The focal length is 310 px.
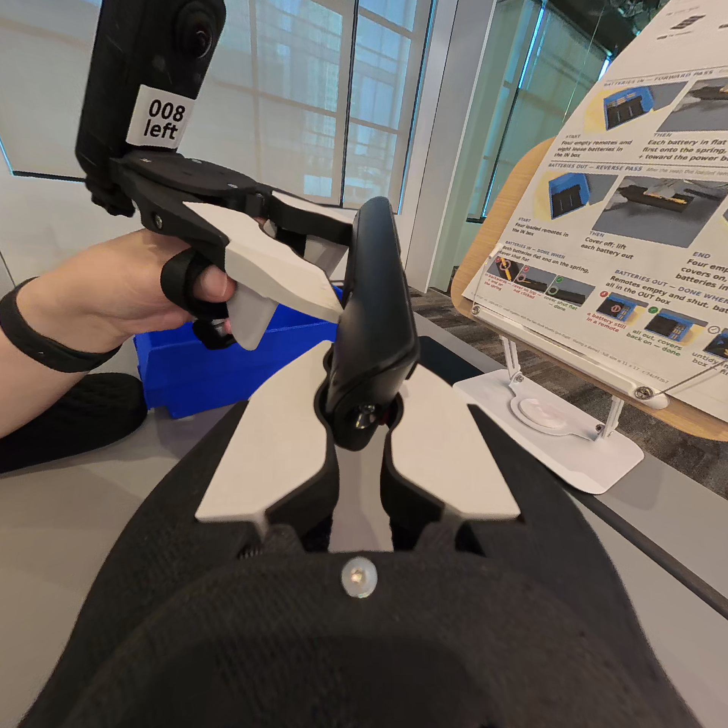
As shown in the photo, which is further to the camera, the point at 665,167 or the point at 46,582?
the point at 665,167

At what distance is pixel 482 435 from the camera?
0.082 metres

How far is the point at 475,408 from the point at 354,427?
0.121 feet

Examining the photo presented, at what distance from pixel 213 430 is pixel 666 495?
0.497 meters

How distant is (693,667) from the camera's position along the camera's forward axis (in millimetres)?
219

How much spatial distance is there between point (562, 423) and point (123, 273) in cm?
50.4

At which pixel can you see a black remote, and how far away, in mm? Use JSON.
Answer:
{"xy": [370, 331], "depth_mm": 89}

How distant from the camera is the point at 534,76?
3.449 metres

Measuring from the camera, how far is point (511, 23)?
101.32 inches

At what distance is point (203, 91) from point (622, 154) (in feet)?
9.260

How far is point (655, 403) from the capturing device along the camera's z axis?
26.7cm

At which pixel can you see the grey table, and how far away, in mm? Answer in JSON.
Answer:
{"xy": [79, 551], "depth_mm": 231}

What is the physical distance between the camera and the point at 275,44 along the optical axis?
2.190 meters

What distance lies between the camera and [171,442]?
32.9 centimetres

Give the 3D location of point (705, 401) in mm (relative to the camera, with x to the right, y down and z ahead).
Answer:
(276, 31, 247)

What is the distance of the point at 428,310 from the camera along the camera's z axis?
10.074ft

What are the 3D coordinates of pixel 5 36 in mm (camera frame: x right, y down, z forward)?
(-1898, -1729, 1615)

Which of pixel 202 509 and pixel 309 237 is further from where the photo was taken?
pixel 309 237

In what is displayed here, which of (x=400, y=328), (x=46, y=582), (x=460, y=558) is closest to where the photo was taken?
(x=460, y=558)
